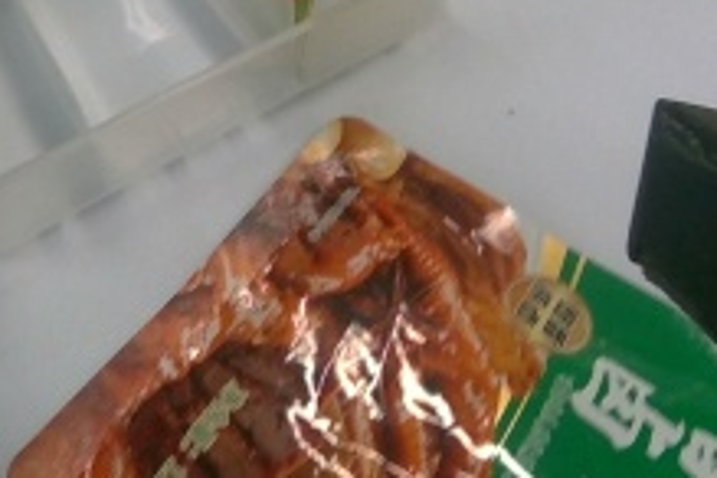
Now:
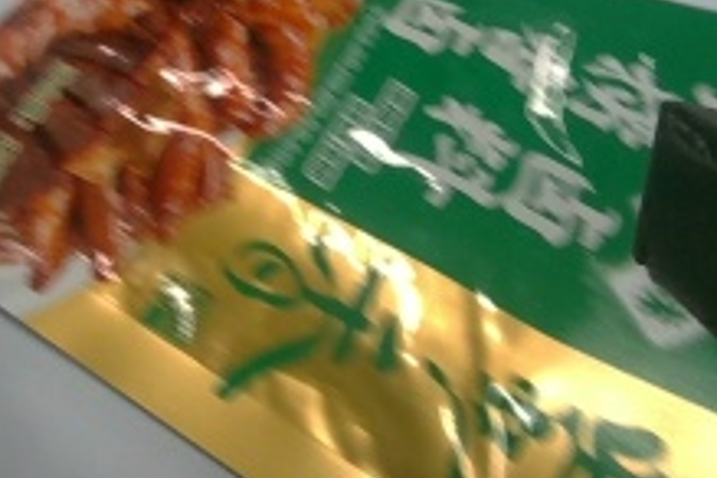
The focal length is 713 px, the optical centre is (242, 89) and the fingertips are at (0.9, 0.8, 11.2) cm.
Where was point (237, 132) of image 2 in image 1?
out of view
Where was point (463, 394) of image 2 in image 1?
out of view
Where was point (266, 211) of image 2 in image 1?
out of view
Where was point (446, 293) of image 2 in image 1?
out of view
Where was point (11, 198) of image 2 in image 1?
out of view
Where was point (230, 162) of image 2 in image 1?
out of view
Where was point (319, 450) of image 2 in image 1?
out of view
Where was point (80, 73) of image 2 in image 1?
[247, 396]
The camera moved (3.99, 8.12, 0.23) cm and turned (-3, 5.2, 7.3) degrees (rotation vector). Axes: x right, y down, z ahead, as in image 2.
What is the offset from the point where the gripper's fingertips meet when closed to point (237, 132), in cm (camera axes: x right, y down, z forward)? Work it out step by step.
In image 1: out of view, so can't triangulate
Depth ≈ 18.5 cm
Right of the camera = (x − centre x) × depth / focal length = (237 − 242) × 18.5 / 713 = -0.1 cm
Down from the camera = (y − centre y) × depth / focal length = (132 − 89) × 18.5 / 713 = 1.1 cm
Offset = (right, down, depth) − fingertips = (-0.1, 1.1, 18.5) − (0.9, 0.8, 11.2) = (-1.0, 0.3, 7.3) cm
Between the fingers? no
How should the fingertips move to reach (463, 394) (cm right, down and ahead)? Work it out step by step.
In image 1: out of view, so can't triangulate
Depth ≈ 14.8 cm
Right of the camera = (x − centre x) × depth / focal length = (463 − 242) × 14.8 / 713 = 4.6 cm
Down from the camera = (y − centre y) × depth / focal length = (394 − 89) × 14.8 / 713 = 6.3 cm
Offset = (right, down, depth) − fingertips = (4.6, 6.3, 14.8) − (0.9, 0.8, 11.2) = (3.7, 5.5, 3.6) cm
Between the fingers? no
